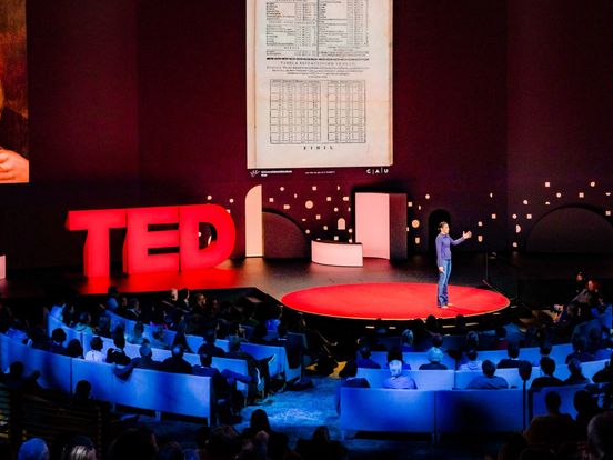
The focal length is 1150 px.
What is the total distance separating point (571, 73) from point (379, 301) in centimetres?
698

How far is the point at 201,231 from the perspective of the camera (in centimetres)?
2152

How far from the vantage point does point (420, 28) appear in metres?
21.6

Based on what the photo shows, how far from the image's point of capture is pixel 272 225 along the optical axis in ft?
71.6

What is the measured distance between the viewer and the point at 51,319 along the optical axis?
47.2 feet

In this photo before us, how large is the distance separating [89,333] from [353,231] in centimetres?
952

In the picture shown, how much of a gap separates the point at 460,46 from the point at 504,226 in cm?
358

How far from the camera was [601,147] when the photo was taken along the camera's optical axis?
70.0 feet

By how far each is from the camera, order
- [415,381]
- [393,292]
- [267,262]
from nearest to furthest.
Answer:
1. [415,381]
2. [393,292]
3. [267,262]

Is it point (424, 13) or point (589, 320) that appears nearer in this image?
point (589, 320)

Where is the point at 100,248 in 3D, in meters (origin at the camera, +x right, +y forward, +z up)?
(-3.46, 19.32, -0.31)

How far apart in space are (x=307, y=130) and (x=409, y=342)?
30.4ft

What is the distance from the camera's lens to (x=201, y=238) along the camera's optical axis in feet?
70.6

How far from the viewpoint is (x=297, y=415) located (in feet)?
38.6

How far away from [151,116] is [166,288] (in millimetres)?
4065

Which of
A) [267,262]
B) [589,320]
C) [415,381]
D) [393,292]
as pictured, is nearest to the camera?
[415,381]

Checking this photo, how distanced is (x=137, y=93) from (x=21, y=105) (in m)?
2.32

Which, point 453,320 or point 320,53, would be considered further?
point 320,53

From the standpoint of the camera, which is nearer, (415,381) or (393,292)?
(415,381)

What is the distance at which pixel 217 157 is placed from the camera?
2124 centimetres

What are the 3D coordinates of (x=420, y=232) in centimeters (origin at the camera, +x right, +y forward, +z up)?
(220, 2215, -5)

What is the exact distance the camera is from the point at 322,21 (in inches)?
818

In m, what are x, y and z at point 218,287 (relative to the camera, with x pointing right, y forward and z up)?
(-1.40, 18.23, -0.91)
